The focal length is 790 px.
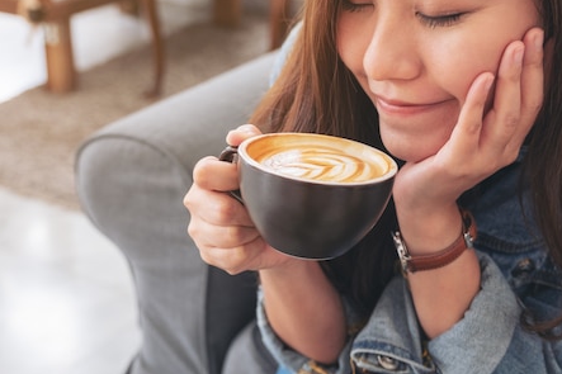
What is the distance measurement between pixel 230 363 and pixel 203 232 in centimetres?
40

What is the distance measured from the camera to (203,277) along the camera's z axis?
104 centimetres

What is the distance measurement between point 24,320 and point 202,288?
84cm

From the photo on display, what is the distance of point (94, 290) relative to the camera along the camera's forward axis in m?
1.85

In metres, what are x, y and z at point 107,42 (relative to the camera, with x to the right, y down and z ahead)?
(-0.81, -0.67, 3.67)

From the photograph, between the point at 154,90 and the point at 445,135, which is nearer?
the point at 445,135

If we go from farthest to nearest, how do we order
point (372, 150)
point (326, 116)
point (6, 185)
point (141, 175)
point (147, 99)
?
point (147, 99)
point (6, 185)
point (141, 175)
point (326, 116)
point (372, 150)

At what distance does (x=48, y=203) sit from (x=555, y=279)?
1.66m

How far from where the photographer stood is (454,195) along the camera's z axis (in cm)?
71

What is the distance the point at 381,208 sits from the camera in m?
0.60

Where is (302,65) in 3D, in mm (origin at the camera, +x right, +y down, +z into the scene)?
(22, -126, 828)

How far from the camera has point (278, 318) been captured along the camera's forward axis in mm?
893

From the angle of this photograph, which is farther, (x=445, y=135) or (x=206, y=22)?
(x=206, y=22)

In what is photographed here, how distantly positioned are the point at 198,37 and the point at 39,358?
2425 millimetres

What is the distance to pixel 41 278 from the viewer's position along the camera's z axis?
1875 millimetres

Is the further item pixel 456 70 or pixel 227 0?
pixel 227 0

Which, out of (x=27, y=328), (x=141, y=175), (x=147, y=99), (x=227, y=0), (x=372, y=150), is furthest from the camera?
(x=227, y=0)

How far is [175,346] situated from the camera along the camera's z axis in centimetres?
112

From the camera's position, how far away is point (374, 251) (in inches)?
35.2

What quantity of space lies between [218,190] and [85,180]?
0.47 meters

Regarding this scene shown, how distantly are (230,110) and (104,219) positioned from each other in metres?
0.23

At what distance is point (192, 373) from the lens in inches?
43.8

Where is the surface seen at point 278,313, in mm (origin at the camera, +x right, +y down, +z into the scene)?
(-3, 142, 886)
